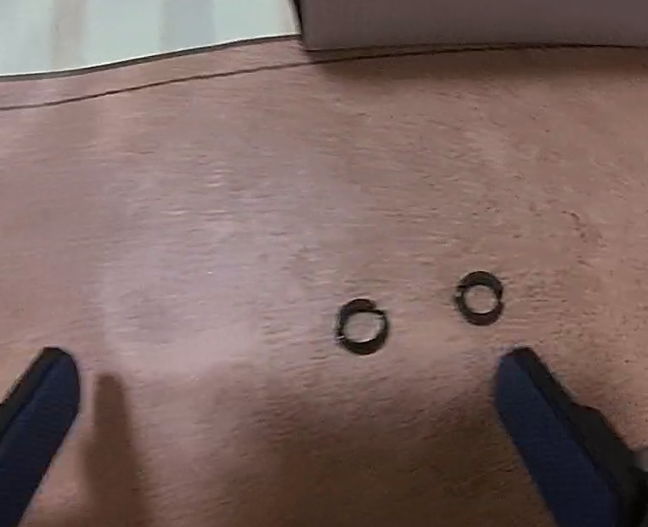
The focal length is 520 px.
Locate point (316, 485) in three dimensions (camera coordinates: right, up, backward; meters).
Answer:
(-0.001, -0.056, -0.122)

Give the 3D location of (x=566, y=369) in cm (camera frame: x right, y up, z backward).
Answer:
(6.5, -3.0, -12.8)

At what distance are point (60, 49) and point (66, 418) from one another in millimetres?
122

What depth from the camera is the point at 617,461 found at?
0.073 meters

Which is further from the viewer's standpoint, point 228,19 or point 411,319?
point 228,19

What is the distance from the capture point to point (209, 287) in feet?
0.437

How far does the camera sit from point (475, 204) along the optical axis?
0.455 ft

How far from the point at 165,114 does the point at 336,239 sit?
0.208ft

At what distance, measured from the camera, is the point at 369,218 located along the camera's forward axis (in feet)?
0.452

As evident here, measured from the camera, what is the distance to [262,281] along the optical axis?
0.134m

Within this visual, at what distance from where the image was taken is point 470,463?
0.123 meters

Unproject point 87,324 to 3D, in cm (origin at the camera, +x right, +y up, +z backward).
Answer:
(-6.3, -1.8, -13.0)

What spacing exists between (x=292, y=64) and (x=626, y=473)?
0.449 feet

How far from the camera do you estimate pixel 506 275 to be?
134 mm

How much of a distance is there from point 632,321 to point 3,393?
0.587ft

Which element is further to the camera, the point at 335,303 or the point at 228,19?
the point at 228,19

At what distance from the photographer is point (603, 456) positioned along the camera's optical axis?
75 mm

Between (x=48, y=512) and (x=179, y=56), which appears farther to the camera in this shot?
(x=179, y=56)

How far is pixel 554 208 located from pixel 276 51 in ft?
0.314

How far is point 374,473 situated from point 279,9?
0.461 ft

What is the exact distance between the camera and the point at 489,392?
0.127 m
